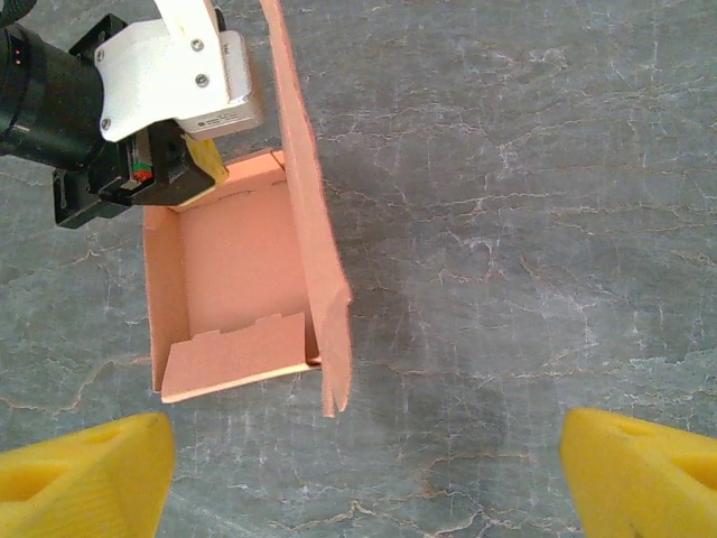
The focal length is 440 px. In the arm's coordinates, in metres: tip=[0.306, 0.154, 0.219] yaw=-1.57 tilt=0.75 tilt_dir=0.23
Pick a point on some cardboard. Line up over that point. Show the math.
Cardboard: pixel (250, 294)
Spot straight below the gripper: (427, 402)
Error right in the picture ≈ -0.127 m
Error up in the picture ≈ 0.076 m
Picture right, in the arm's axes = (cos(yaw), sin(yaw)) = (cos(-1.57), sin(-1.57)) = (0.001, -1.000)
Picture up, in the arm's axes = (-sin(yaw), cos(yaw)) = (1.000, 0.001)
Move = error right * picture right + error up * picture up = -0.127 * (0.001, -1.000) + 0.076 * (1.000, 0.001) = (0.076, 0.127) m
Target = tip + move = (0.306, 0.154) + (0.076, 0.127) = (0.382, 0.281) m
Length of the move = sqrt(0.076^2 + 0.127^2) = 0.148 m
Lined up to begin with (within 0.02 m)? 0.148 >= 0.02, so no
